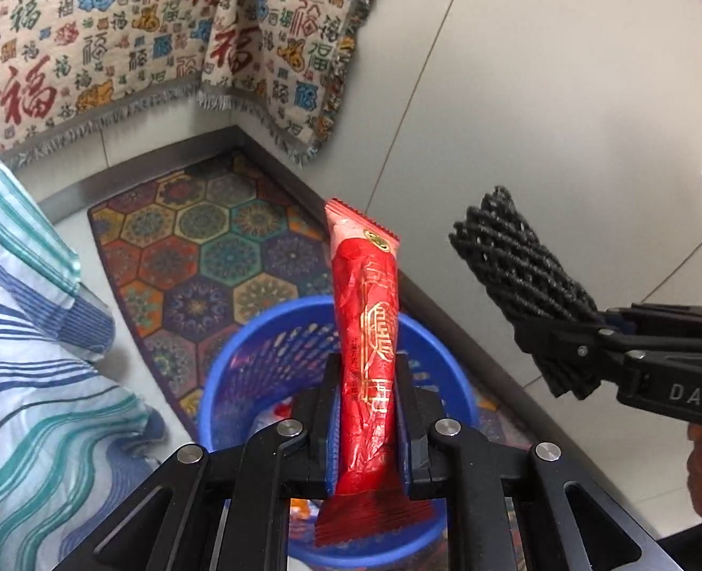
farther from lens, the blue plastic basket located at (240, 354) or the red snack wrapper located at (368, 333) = The blue plastic basket
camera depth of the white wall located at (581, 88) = 24.2 centimeters
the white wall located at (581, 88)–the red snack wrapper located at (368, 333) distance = 36.2 centimeters
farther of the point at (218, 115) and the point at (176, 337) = The point at (218, 115)
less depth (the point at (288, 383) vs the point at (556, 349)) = The point at (556, 349)
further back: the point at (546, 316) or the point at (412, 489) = The point at (546, 316)
